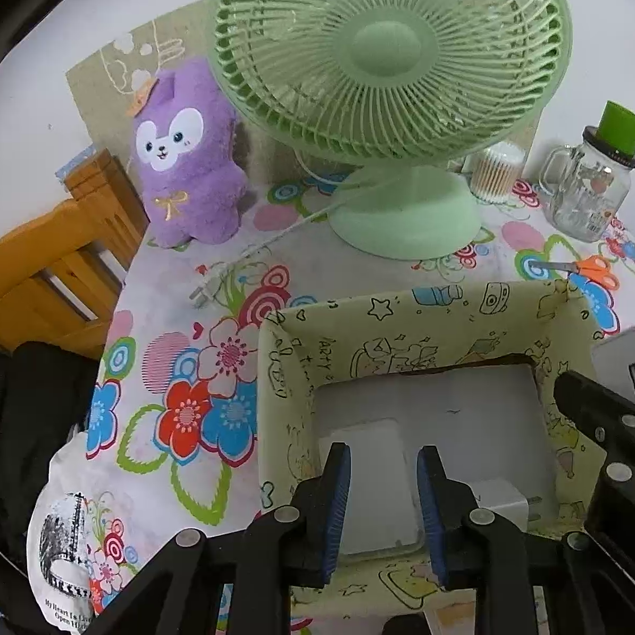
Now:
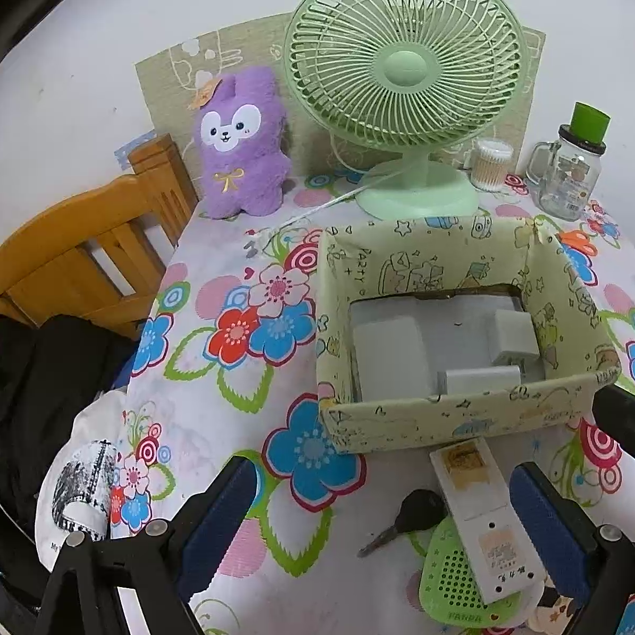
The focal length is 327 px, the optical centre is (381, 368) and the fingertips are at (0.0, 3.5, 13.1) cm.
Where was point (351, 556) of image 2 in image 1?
out of view
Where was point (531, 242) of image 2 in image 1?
[557, 311]
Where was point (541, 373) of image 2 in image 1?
[551, 474]
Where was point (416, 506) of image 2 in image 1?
[399, 629]
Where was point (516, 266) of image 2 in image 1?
[533, 336]
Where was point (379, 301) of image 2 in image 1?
[352, 386]
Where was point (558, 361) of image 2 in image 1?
[574, 472]
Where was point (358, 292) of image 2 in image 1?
[324, 378]
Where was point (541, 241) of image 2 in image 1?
[571, 312]
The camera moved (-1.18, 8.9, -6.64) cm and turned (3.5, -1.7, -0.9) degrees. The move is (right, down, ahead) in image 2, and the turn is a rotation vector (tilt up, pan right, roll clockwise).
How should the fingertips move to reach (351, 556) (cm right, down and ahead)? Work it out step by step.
Match in image 1: out of view, so can't triangulate
Depth ≈ 21.4 cm
Right of the camera ≈ -2.2 cm
Down from the camera ≈ 14.0 cm
From the fingertips = (right, down, depth) − fingertips = (-2.2, 14.0, 21.4) − (0.0, 3.5, 13.1) = (-2.2, 10.5, 8.3) cm
Is that point where the fingertips would close? no
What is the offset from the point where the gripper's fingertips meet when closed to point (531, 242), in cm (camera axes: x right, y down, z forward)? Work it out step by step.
Match in image 1: (557, 311)
Lens distortion: too large to triangulate
Depth ≈ 25.6 cm
Right of the camera ≈ 13.4 cm
Down from the camera ≈ -11.4 cm
From the fingertips = (right, down, depth) − fingertips = (13.4, -11.4, 25.6) − (0.0, 3.5, 13.1) = (13.4, -14.9, 12.5) cm
Is that point where the fingertips would close? no
